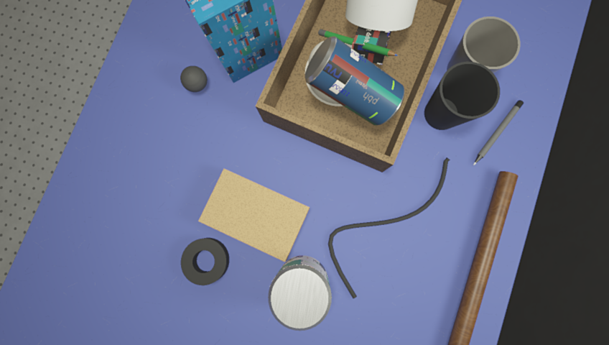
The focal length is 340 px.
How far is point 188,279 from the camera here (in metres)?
0.487

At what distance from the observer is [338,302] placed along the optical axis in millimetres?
495

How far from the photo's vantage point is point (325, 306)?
0.389m

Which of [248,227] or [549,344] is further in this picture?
[549,344]

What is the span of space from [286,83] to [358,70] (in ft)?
0.508

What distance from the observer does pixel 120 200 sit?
52.5cm

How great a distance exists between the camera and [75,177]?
0.532 meters

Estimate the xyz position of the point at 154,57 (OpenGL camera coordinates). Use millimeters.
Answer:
(-244, 187, -555)

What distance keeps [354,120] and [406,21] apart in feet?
0.505

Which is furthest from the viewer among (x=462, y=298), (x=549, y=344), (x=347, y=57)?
(x=549, y=344)

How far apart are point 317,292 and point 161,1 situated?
0.524m

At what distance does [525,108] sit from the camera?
1.723ft

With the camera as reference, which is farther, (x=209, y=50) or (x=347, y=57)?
(x=209, y=50)

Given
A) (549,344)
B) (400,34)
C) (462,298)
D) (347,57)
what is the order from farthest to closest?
(549,344) → (400,34) → (462,298) → (347,57)

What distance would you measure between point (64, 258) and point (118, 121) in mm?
224

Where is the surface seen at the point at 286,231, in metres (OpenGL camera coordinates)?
(-0.026, -0.083, -0.481)

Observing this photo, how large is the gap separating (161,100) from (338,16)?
31.5 cm

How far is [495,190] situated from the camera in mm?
496

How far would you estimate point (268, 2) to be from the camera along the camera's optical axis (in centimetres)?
40.7

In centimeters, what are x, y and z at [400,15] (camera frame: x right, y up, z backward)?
(12.8, 20.9, -45.4)

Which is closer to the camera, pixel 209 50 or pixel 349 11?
pixel 349 11

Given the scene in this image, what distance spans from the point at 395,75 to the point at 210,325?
470mm

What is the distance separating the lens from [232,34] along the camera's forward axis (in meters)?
0.427
